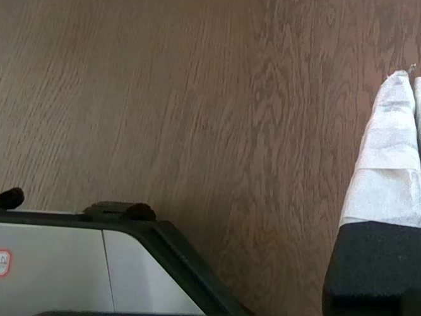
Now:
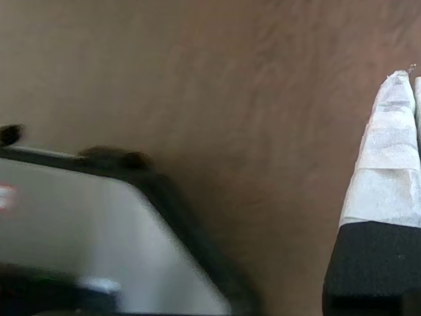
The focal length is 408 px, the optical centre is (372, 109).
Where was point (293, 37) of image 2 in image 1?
[287, 70]
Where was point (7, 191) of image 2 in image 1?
[5, 256]
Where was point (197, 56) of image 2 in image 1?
[194, 100]
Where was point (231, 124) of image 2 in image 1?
[234, 164]
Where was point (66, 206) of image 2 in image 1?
[67, 264]
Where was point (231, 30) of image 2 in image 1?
[226, 70]
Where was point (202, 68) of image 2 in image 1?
[200, 112]
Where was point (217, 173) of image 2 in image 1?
[224, 216]
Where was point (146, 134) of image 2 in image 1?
[150, 185]
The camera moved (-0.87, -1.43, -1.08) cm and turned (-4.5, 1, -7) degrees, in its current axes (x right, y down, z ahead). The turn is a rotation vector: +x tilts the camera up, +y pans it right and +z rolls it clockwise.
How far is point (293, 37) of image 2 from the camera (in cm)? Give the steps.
In image 1: (287, 70)
Lens distortion: small
With the camera's turn undone = (287, 70) rotated by (4.5, -1, 7) degrees = (286, 27)
Disparity in y = 27 - 37 = -10 px
Pixels from centre = 27 - 109 = -82 px
Depth = (focal length * move down - pixels from centre * move ahead) / disparity = (408 * (-1.43) - (-82) * (-1.08)) / (-10) = (-583.44 - 88.56) / (-10) = -672 / (-10) = 67.2 cm
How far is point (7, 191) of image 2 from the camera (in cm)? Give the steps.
In image 1: (5, 256)
Lens distortion: too large to triangulate
Depth by eye ≈ 39.1 cm
